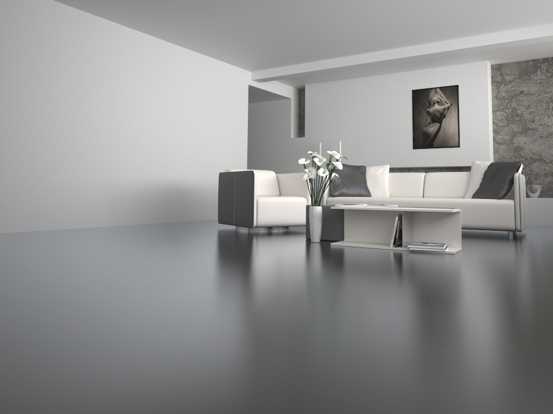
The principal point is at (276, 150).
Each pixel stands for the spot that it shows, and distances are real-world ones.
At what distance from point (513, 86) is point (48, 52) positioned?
6549mm

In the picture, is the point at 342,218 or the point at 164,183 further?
the point at 164,183

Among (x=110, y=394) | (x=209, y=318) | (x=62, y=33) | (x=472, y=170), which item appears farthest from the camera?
(x=472, y=170)

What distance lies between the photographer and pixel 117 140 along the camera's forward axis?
584 cm

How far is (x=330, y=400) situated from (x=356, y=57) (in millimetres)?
6539

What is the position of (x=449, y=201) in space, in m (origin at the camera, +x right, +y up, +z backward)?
(1.89, -0.57, -5.20)

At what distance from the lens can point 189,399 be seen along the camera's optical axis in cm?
99

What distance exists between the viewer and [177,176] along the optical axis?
667 cm

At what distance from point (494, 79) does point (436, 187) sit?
2769mm

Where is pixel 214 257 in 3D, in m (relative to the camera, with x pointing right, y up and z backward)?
(-0.41, -0.71, -3.12)

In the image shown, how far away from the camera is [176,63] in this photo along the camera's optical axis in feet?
22.1

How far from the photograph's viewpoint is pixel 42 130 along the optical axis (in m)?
5.04

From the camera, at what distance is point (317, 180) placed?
8.85 metres

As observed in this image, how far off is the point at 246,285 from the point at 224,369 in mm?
1046

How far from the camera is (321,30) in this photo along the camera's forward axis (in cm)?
608

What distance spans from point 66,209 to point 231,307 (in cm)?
407

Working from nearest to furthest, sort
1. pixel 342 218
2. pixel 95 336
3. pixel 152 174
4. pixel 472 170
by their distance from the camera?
pixel 95 336 → pixel 342 218 → pixel 472 170 → pixel 152 174

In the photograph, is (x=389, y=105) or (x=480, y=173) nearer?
(x=480, y=173)

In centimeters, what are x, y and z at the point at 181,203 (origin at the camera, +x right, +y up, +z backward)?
(-134, -75, -670)

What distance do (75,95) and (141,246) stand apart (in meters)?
2.51

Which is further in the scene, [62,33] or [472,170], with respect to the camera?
[472,170]

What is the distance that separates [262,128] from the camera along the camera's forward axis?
31.6 feet

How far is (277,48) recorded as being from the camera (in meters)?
6.88
